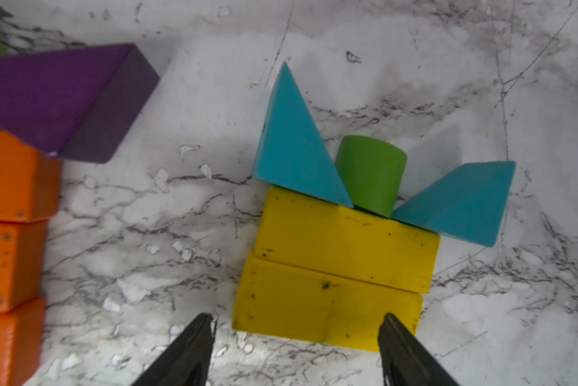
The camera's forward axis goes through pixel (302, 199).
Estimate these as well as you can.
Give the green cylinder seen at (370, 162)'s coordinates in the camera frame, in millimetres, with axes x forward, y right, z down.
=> (112, 33, -14)
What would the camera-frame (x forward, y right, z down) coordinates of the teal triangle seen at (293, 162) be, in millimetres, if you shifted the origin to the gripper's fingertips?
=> (-6, -3, -61)
